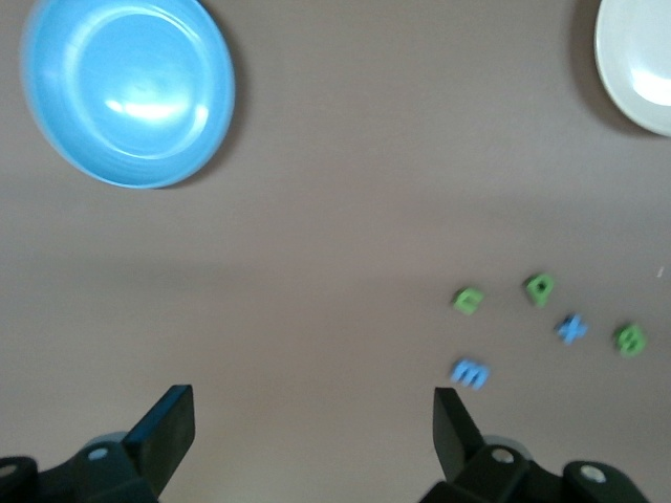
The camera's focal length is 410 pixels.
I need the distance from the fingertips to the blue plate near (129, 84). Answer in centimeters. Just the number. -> 38.8
